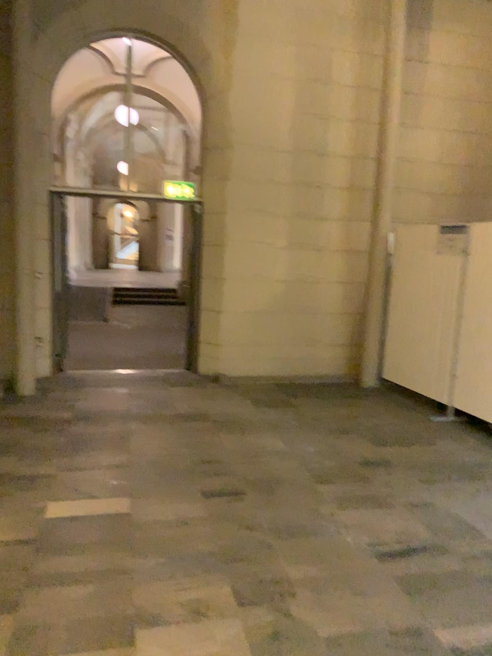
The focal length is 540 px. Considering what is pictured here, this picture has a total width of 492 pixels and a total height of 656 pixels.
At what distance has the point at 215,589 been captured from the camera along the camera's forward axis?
2.56 meters

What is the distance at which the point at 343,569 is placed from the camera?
279 centimetres

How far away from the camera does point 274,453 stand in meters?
4.30

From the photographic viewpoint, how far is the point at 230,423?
494 cm

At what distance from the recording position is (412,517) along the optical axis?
3363 millimetres

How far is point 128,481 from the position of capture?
3.67 meters

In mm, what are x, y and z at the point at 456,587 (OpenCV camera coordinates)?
(1044, 1315, 2682)

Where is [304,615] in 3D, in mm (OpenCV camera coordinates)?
(267, 1309, 2414)

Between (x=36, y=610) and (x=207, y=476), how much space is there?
1.60 metres

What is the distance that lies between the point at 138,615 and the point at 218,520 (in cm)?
92

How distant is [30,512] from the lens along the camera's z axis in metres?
3.20

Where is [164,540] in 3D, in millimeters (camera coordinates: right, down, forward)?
(-442, 1201, 2963)

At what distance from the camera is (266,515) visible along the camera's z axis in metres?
3.31

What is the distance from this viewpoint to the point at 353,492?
3686mm

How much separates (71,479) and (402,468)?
7.88 feet
